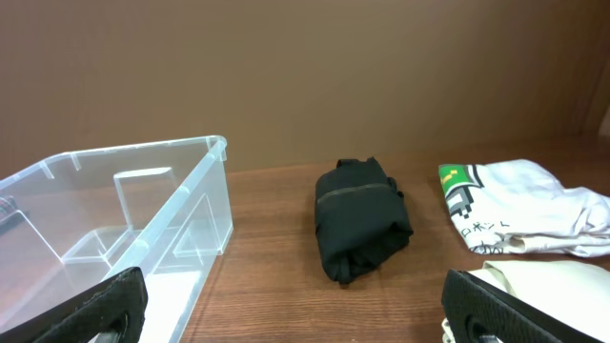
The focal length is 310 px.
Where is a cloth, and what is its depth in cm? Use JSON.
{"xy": [363, 227], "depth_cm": 32.1}
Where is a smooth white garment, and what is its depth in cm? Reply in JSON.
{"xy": [562, 286], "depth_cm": 22.5}
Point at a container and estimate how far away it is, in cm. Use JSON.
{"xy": [124, 206], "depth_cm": 46.7}
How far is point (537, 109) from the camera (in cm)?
57.8
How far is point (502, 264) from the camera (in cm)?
25.2
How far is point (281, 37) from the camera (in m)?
0.527
